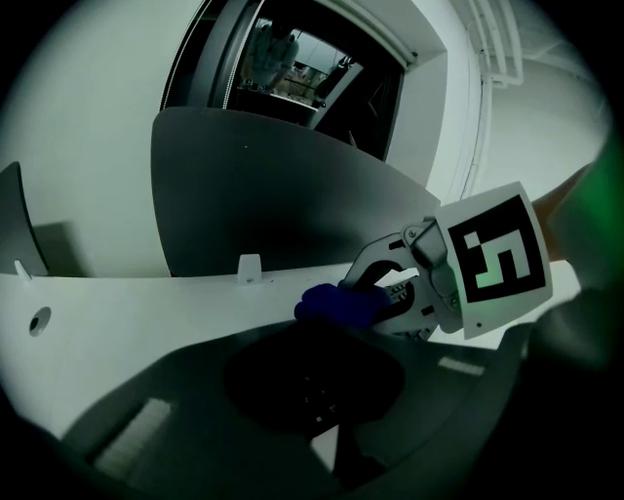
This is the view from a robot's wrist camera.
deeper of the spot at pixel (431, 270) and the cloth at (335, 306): The cloth at (335, 306).
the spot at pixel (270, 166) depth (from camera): 17.8 cm.
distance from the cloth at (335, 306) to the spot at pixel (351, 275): 4.4 cm.
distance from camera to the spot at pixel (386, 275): 37.8 cm.
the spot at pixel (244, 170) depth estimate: 16.6 cm.
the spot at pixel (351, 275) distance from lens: 16.7 cm.
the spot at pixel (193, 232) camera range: 17.4 cm.
